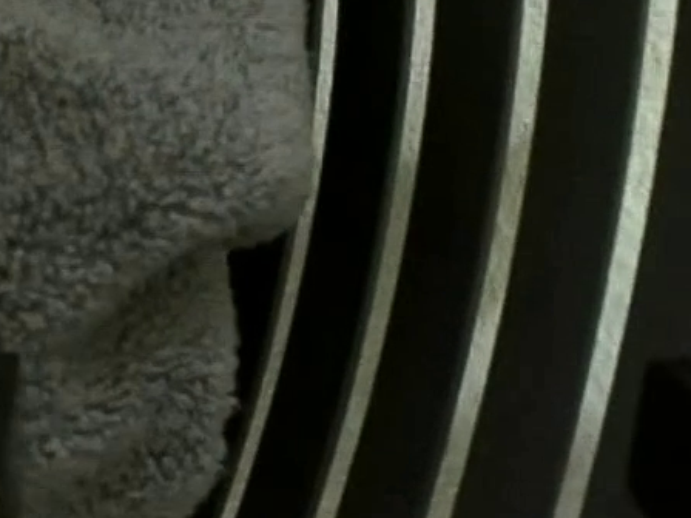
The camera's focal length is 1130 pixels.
**How far off is the point at (x=221, y=33) from whoever took this picture?
(A) 20 centimeters
(B) 10 centimeters**
(A) 20 centimeters

**How far off is the point at (x=665, y=290) from whoever took this picture?
(A) 15 centimeters
(B) 24 centimeters**
(B) 24 centimeters

**How far off is the point at (x=68, y=484) from whoever took this picture?
(A) 35 centimeters
(B) 18 centimeters**
(B) 18 centimeters

**How far off is the point at (x=608, y=463) from whoever took this picture?
(A) 25 centimeters
(B) 49 centimeters
(C) 12 centimeters
(D) 97 centimeters**
(A) 25 centimeters

